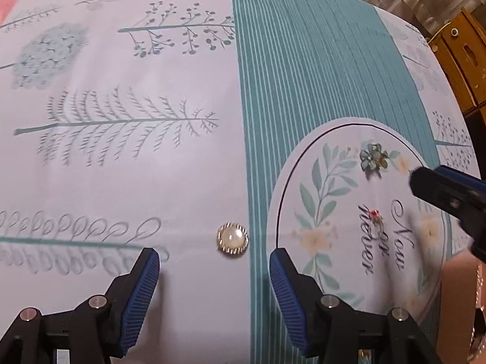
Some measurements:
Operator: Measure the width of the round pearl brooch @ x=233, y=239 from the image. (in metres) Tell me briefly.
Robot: Edge to edge, the round pearl brooch @ x=233, y=239 spans 0.020m.
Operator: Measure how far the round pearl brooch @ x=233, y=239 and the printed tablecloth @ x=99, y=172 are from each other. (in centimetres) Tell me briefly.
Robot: Measured in 3D, the distance from the round pearl brooch @ x=233, y=239 to the printed tablecloth @ x=99, y=172 is 9.6cm.
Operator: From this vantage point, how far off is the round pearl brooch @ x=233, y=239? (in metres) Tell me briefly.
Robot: From where the picture was taken, the round pearl brooch @ x=233, y=239 is about 0.152m away.
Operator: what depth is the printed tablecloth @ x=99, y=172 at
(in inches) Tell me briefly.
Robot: The printed tablecloth @ x=99, y=172 lies at roughly 6.0in from the camera.
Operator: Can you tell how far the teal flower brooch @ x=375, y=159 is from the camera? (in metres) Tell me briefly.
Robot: The distance from the camera to the teal flower brooch @ x=375, y=159 is 0.181m.
